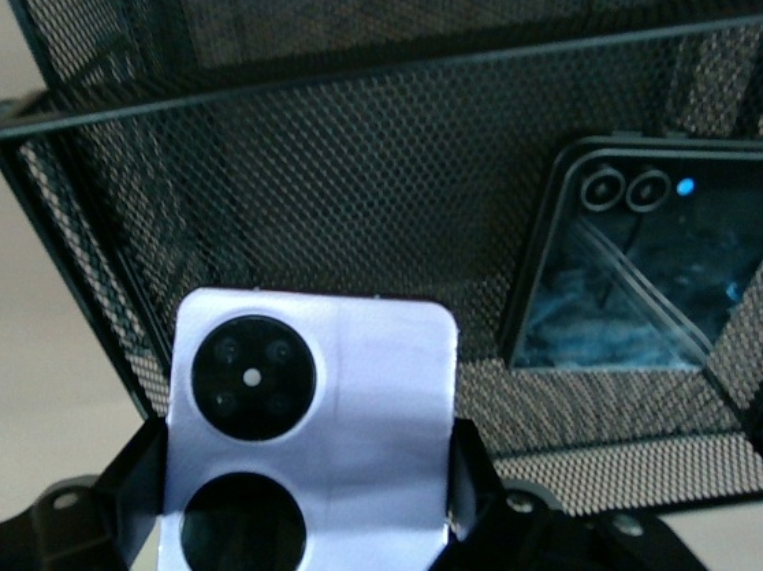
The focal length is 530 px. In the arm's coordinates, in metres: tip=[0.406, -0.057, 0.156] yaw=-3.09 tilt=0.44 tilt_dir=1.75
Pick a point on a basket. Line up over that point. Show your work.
Basket: at (319, 175)
Where the gripper would land: (309, 203)
Gap right in the picture ≈ 0.006 m
Gap up in the picture ≈ 0.017 m
Picture right, in the arm's axes = (cos(yaw), sin(yaw)) = (cos(-3.09), sin(-3.09)) = (-0.999, -0.052)
Picture up, in the arm's axes = (-sin(yaw), cos(yaw)) = (0.052, -0.999)
Move = gap right × picture right + gap up × picture up = 0.006 × (-0.999, -0.052) + 0.017 × (0.052, -0.999) = (-0.005, -0.017) m
Target = tip + move = (0.406, -0.057) + (-0.005, -0.017) = (0.401, -0.074) m
Distance to move = √((-0.005)² + (-0.017)²) = 0.018 m
Already lined up (within 0.02 m)? 0.018 < 0.02, so yes
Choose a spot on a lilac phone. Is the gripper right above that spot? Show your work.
Lilac phone: at (319, 387)
Where the gripper would land: (309, 203)
Gap right in the picture ≈ 0.002 m
Gap up in the picture ≈ 0.029 m (measured parallel to the ground, though from here the point appears below the landing spot)
Picture right, in the arm's axes = (cos(yaw), sin(yaw)) = (cos(-3.09), sin(-3.09)) = (-0.999, -0.052)
Picture up, in the arm's axes = (-sin(yaw), cos(yaw)) = (0.052, -0.999)
Move = gap right × picture right + gap up × picture up = 0.002 × (-0.999, -0.052) + 0.029 × (0.052, -0.999) = (0.000, -0.029) m
Target = tip + move = (0.406, -0.057) + (0.000, -0.029) = (0.406, -0.086) m
Distance to move = √(0.000² + (-0.029)²) = 0.029 m
Lined up (within 0.02 m)? 0.029 ≥ 0.02, so no
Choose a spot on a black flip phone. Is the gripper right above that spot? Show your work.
Black flip phone: at (640, 271)
Where the gripper would land: (309, 203)
Gap right in the picture ≈ 0.111 m
Gap up in the picture ≈ 0.036 m (measured parallel to the ground, though from here the point appears below the landing spot)
Picture right, in the arm's axes = (cos(yaw), sin(yaw)) = (cos(-3.09), sin(-3.09)) = (-0.999, -0.052)
Picture up, in the arm's axes = (-sin(yaw), cos(yaw)) = (0.052, -0.999)
Move = gap right × picture right + gap up × picture up = 0.111 × (-0.999, -0.052) + 0.036 × (0.052, -0.999) = (-0.109, -0.042) m
Target = tip + move = (0.406, -0.057) + (-0.109, -0.042) = (0.297, -0.099) m
Distance to move = √((-0.109)² + (-0.042)²) = 0.117 m
Lined up (within 0.02 m)? 0.117 ≥ 0.02, so no
